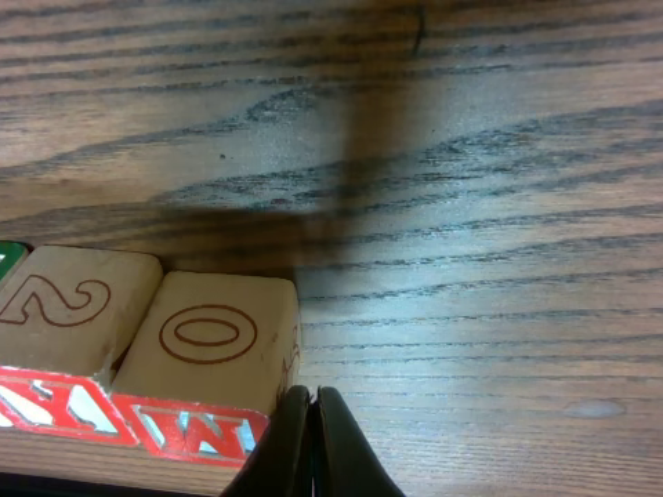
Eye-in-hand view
Prompt: Is the spot at (513, 474) nearer to the point the photo was taken from than the spot at (406, 316)?
(A) Yes (B) No
Response: (B) No

Prompt: I need to know: is the spot at (198, 72) over 10 cm from the camera?
(A) Yes (B) No
Response: (B) No

Prompt: how far between the spot at (406, 316) and the spot at (10, 235)
(A) 4.7 cm (B) 9.2 cm
Response: (B) 9.2 cm

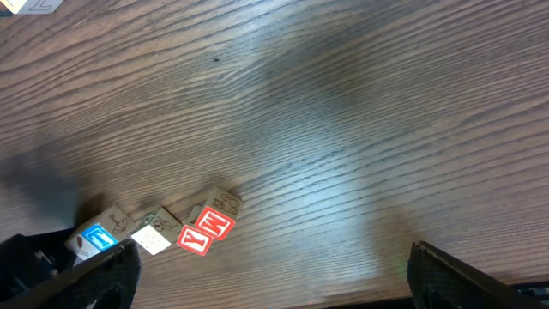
Prompt: Is the spot at (307, 258) nearer to the point the photo was taken from than the spot at (193, 90)?
(A) Yes (B) No
Response: (B) No

Prompt: I need to know: is the spot at (185, 205) over 10 cm from the camera?
(A) Yes (B) No
Response: (A) Yes

Prompt: how far between the spot at (193, 90) and the spot at (342, 178)
(A) 14.9 cm (B) 21.4 cm
Response: (A) 14.9 cm

